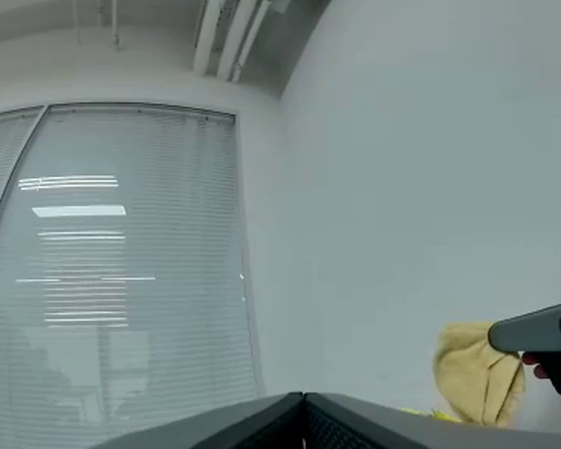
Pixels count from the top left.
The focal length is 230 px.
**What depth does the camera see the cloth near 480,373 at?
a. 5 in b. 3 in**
a.

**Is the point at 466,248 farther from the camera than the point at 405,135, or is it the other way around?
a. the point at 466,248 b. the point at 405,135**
b.

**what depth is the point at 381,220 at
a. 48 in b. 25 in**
b.

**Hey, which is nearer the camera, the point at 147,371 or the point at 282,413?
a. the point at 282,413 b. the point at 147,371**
a.

